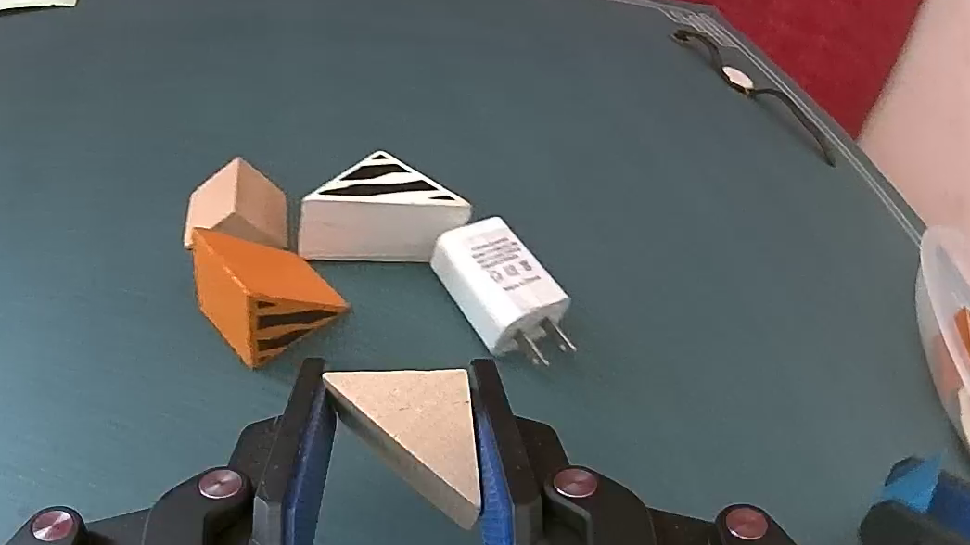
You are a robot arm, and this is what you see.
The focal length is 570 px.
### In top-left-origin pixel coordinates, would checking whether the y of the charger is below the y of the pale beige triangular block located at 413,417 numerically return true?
yes

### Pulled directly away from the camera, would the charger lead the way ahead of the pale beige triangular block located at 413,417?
yes

